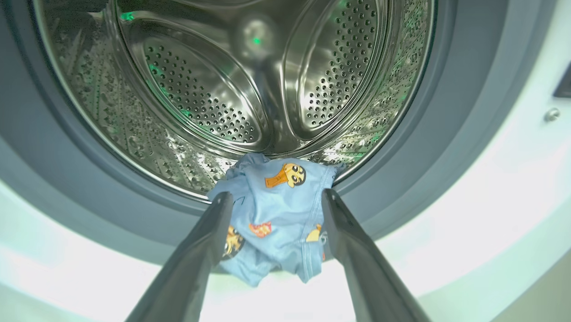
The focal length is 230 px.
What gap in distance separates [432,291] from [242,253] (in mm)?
173

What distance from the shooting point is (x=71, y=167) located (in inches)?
5.94

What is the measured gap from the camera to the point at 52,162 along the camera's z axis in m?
0.138

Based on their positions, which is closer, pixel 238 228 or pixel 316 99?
pixel 238 228

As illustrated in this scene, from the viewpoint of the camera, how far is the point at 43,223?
5.55 inches

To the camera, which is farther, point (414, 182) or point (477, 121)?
point (414, 182)

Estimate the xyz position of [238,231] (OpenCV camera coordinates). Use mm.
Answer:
(-36, 55, 176)

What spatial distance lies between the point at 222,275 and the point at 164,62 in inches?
14.39

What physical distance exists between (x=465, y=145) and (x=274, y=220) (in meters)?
0.137

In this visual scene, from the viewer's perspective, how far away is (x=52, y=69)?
14.9 cm

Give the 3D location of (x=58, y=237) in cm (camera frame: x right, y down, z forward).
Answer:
(-15.9, 5.4, 14.9)

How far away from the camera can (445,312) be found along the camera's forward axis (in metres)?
0.223

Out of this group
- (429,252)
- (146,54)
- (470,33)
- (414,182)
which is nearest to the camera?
(470,33)

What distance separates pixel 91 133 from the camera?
0.581ft

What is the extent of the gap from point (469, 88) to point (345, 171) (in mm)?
122

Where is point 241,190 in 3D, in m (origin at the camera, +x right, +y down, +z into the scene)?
(-0.041, 0.029, 0.214)

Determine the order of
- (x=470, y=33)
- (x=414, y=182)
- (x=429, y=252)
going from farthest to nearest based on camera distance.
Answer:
1. (x=429, y=252)
2. (x=414, y=182)
3. (x=470, y=33)

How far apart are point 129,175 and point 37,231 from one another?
0.071m

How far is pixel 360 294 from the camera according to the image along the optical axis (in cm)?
6.5

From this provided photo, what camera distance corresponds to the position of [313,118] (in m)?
0.439

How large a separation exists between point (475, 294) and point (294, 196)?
19.8 centimetres

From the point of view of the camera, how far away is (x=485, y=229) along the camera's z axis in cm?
17.2
